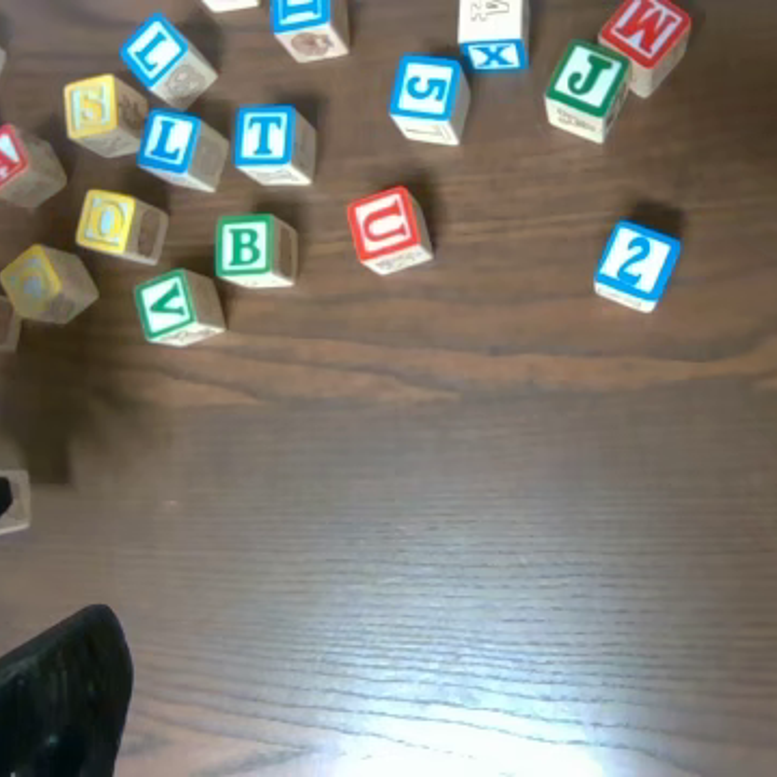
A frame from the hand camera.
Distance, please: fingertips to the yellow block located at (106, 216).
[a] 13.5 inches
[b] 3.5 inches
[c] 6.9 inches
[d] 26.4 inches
[a] 13.5 inches
